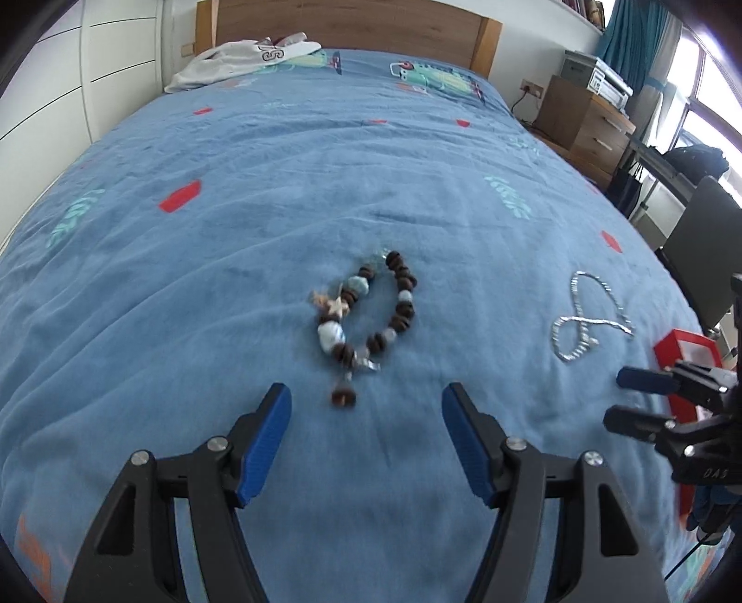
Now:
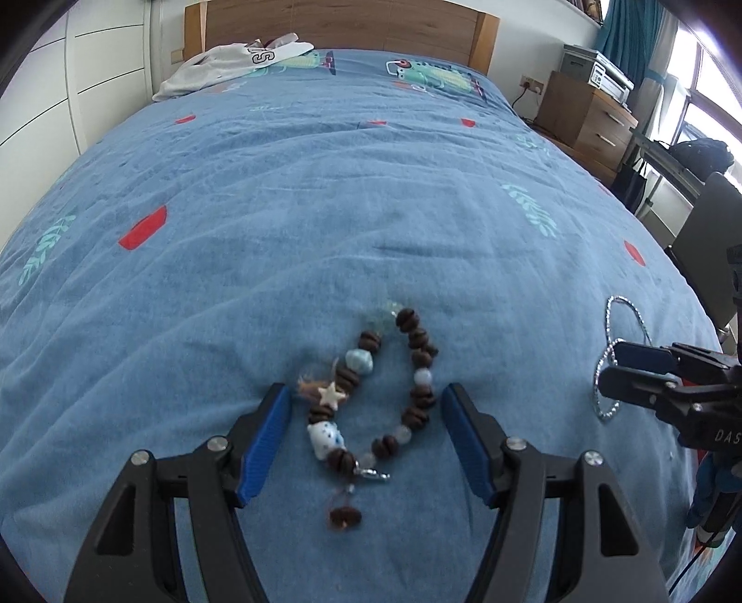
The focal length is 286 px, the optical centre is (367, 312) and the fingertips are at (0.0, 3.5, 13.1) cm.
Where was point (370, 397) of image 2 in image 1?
[366, 312]
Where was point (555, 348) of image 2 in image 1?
[516, 296]
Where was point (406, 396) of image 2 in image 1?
[392, 309]
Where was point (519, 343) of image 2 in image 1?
[483, 286]
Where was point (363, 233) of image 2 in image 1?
[362, 205]
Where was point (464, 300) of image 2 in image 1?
[439, 254]
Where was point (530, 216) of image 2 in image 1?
[507, 202]
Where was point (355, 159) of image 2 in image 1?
[358, 151]
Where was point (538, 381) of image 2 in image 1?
[500, 314]
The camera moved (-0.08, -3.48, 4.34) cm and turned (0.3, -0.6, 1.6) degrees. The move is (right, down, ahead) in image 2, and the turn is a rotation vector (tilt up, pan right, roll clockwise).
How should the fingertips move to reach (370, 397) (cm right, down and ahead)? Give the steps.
In image 1: (366, 312)
Lens distortion: small
With the camera's turn undone = (366, 312) rotated by (-0.3, 0.6, -1.6) degrees = (369, 313)
Shift in y = 313 - 397 = -84 px
Pixels from centre = 313 - 312 = 1 px
Depth = (focal length * move down - pixels from centre * move ahead) / shift = (286 * (-3.48) - 1 * 4.34) / (-84) = (-995.28 - 4.34) / (-84) = -999.62 / (-84) = 11.9 cm
Right of the camera: about 0.1 cm
Down from the camera: about 3.7 cm
Offset = (right, down, depth) - fingertips = (0.1, 3.7, 11.9) - (0.0, 3.5, 13.1) = (0.1, 0.2, -1.2) cm
Between the fingers? yes
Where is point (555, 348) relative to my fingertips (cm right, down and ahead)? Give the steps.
In image 1: (516, 296)
Lens distortion: too large to triangulate
Depth: about 13.9 cm
Right of the camera: about 10.9 cm
Down from the camera: about 2.1 cm
Offset = (right, down, depth) - fingertips = (10.9, 2.1, 13.9) - (0.0, 3.5, 13.1) = (10.9, -1.4, 0.8) cm
Between the fingers? no
